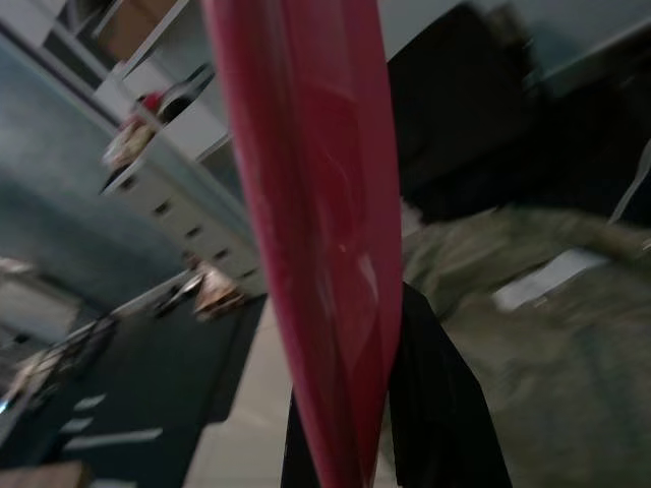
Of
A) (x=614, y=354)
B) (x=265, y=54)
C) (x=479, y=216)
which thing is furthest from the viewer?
(x=479, y=216)

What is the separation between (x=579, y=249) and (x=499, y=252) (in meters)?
0.078

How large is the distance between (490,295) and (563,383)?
0.128 m

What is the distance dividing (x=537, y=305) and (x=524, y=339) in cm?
4.0

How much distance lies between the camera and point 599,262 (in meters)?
0.410

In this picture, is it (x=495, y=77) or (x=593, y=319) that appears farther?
(x=495, y=77)

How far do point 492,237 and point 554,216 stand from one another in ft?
0.250

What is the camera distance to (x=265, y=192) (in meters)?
0.065

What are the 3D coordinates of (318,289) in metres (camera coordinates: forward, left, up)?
(0.073, 0.001, -0.009)

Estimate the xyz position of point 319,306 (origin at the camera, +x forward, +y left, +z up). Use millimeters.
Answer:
(74, 1, -12)

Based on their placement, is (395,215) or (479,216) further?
(479,216)

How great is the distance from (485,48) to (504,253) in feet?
2.301

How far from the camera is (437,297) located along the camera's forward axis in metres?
0.525

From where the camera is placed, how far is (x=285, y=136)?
64 millimetres

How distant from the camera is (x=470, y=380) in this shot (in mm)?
78

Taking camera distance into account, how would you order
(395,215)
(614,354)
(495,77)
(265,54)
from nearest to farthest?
(265,54), (395,215), (614,354), (495,77)

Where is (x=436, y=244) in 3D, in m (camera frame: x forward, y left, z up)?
(0.534, -0.142, -0.007)

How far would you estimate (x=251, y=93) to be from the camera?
60mm

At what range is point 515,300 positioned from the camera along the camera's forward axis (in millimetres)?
467

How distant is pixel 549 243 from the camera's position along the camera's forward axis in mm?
441

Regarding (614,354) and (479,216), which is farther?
(479,216)

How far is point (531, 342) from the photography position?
0.425 meters

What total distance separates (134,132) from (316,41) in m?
1.629
